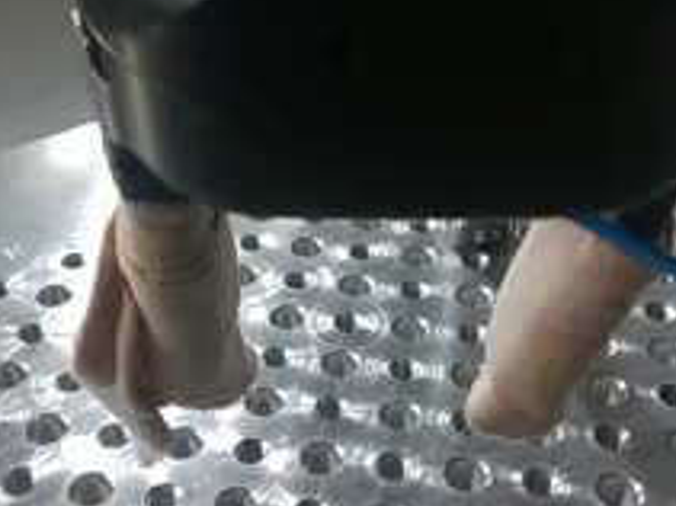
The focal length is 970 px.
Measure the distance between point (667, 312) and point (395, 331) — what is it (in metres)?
0.064

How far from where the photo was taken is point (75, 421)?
198 mm

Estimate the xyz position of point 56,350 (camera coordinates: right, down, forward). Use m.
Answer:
(-0.063, 0.022, 0.215)

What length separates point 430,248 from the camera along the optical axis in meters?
0.248

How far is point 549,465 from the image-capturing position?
0.189 m

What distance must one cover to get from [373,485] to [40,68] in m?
1.892

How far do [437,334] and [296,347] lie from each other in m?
0.032

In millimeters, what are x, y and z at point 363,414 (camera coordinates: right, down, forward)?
(5, 34, 200)

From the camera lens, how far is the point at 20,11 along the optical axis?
7.131 feet

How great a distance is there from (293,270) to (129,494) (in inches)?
3.03

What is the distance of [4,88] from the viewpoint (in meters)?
1.873

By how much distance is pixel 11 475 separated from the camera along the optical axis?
18.5cm

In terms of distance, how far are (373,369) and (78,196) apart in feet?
0.343

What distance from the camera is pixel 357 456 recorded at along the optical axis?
0.191 m

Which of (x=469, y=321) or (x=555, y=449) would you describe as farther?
(x=469, y=321)

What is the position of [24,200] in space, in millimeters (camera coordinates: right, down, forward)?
(-86, -14, 265)

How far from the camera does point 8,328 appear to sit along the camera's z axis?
221mm

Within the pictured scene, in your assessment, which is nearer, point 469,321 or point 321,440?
point 321,440

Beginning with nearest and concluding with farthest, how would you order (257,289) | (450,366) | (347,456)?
(347,456)
(450,366)
(257,289)

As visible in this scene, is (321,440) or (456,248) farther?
(456,248)

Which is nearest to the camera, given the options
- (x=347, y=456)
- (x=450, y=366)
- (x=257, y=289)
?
(x=347, y=456)

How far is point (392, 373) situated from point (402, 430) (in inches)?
0.73

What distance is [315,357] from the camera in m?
0.214
